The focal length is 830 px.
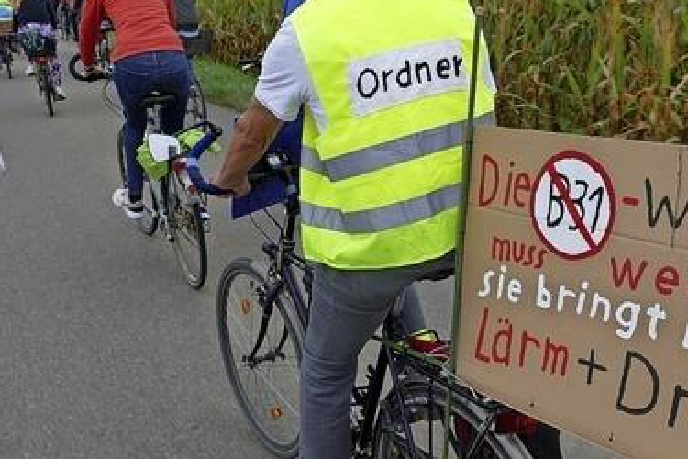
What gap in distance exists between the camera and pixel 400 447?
2.49m

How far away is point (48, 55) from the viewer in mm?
12265

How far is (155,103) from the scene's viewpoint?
5.67 meters

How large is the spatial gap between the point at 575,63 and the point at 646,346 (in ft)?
17.2

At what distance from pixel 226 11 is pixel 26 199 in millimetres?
8746

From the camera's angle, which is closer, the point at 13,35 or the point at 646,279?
the point at 646,279

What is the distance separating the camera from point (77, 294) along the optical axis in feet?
17.4

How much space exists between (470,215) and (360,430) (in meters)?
1.01

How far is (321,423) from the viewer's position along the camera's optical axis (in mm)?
2541

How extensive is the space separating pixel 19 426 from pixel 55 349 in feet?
2.72

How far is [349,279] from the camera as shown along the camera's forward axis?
2.22 meters

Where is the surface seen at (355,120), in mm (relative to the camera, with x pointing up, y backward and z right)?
(265, -2019, 28)

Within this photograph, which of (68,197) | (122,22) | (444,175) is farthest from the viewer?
(68,197)

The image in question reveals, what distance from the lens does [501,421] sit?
2.09m

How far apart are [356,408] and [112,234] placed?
13.9ft

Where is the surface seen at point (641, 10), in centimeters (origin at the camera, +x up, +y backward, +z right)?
(160, -596, 217)

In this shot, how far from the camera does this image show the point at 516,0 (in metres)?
6.97

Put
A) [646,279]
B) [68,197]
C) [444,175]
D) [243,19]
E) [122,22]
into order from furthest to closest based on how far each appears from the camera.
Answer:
[243,19]
[68,197]
[122,22]
[444,175]
[646,279]

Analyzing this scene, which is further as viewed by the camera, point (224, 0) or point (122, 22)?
point (224, 0)

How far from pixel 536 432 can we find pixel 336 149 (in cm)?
90

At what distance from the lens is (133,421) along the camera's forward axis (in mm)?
3721

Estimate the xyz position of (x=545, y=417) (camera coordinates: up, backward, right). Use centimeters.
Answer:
(-43, -188, 47)

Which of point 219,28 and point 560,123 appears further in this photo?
point 219,28
